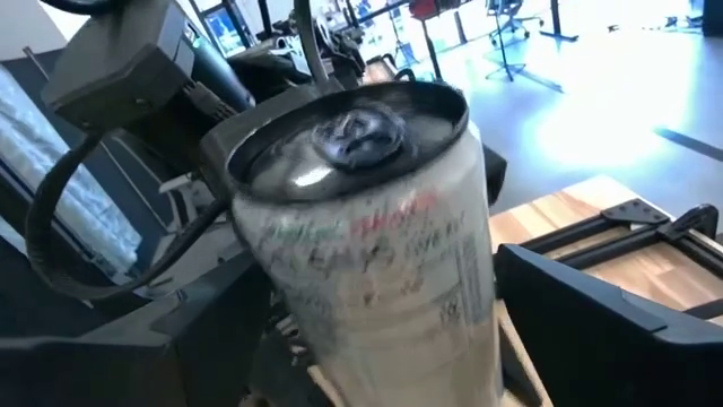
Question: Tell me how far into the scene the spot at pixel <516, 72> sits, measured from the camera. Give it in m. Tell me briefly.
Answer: 3.68 m from the camera.

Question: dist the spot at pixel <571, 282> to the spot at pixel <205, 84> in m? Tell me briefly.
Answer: My estimate is 0.16 m.

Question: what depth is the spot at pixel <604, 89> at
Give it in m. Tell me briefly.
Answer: About 2.78 m from the camera.

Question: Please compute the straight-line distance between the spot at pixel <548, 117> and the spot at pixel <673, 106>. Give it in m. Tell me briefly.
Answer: Close to 0.73 m.

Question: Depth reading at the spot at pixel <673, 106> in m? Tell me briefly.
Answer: Its depth is about 2.29 m.

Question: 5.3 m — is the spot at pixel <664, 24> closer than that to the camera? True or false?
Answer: True

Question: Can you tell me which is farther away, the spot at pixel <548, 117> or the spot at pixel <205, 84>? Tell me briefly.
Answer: The spot at pixel <548, 117> is further.

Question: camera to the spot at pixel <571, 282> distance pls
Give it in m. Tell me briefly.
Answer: It's roughly 0.08 m from the lens.

